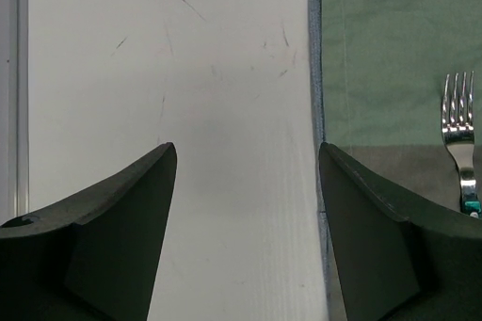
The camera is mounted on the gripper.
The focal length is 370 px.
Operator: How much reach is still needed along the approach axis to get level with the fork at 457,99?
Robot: 0.113 m
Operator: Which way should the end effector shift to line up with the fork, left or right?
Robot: right
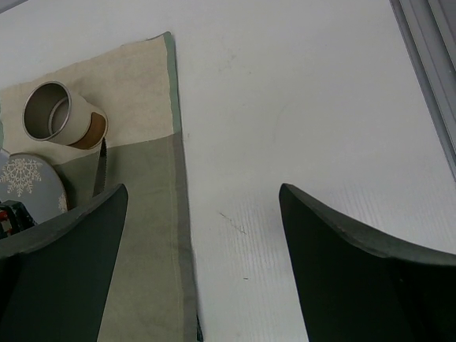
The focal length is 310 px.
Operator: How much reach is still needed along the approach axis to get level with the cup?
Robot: 0.238 m
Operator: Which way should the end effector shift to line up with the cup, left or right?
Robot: left
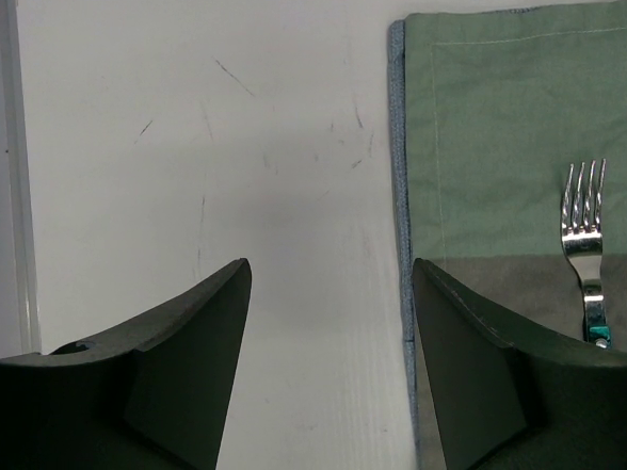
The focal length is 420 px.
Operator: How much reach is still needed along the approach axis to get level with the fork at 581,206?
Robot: 0.089 m
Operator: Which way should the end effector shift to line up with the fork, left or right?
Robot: right
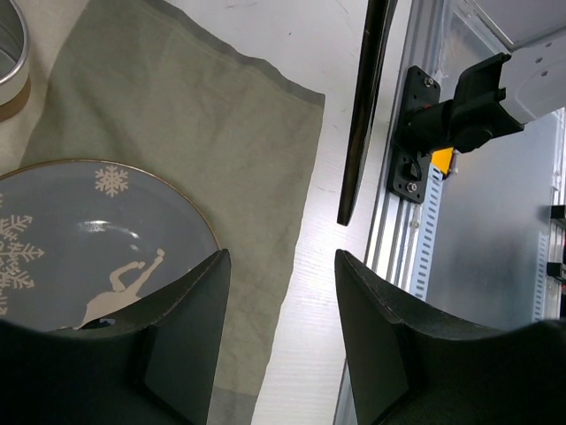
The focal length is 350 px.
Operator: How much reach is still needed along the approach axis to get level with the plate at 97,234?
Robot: 0.084 m
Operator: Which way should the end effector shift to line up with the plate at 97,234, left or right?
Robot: left
